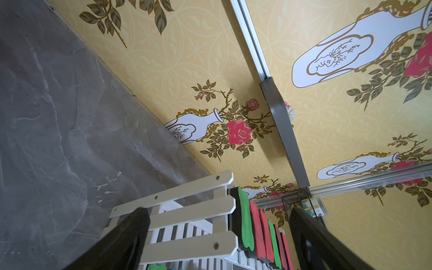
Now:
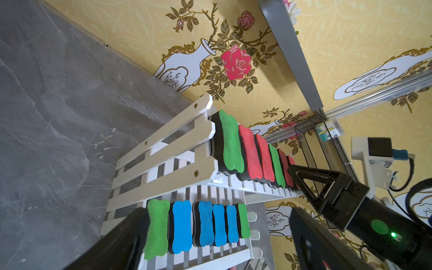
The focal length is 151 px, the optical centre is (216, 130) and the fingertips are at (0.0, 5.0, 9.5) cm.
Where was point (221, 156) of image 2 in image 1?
[240, 232]
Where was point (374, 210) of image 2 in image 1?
out of view
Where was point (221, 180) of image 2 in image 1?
[234, 255]
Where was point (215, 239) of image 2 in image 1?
out of view
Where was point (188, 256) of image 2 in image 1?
out of view
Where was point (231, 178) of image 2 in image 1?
[240, 254]
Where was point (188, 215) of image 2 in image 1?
out of view
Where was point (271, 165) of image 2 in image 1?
[271, 243]
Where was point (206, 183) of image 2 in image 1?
[222, 257]
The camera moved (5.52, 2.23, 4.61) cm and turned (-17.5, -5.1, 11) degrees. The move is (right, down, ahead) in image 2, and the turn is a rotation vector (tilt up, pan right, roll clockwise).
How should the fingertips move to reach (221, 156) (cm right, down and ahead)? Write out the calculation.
Match in image 1: (240, 232)
Lens distortion: small
With the camera's turn undone = (240, 232) rotated by (17.5, 5.1, -11) degrees = (263, 170)
Parallax in x = 263 − 221 = 42 px
Pixels from centre = 263 − 216 = 47 px
Depth = (focal length × move right − pixels from centre × move ahead) / parallax = (151 × 5.52 − 47 × 4.61) / 42 = (833.52 − 216.67) / 42 = 616.85 / 42 = 14.7 cm
Right of the camera ≈ 0.5 cm
Down from the camera ≈ 2.3 cm
Offset = (right, down, depth) − fingertips = (0.5, 2.3, 14.7) − (0.0, 5.0, 9.5) = (0.5, -2.7, 5.2) cm
Between the fingers? no
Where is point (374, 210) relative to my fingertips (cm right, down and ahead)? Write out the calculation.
Match in image 1: out of view, so can't triangulate
Estimated depth ≈ 19.6 cm
Right of the camera ≈ 20.6 cm
Down from the camera ≈ 9.7 cm
Offset = (right, down, depth) − fingertips = (20.6, 9.7, 19.6) − (0.0, 5.0, 9.5) = (20.6, 4.7, 10.1) cm
Between the fingers? no
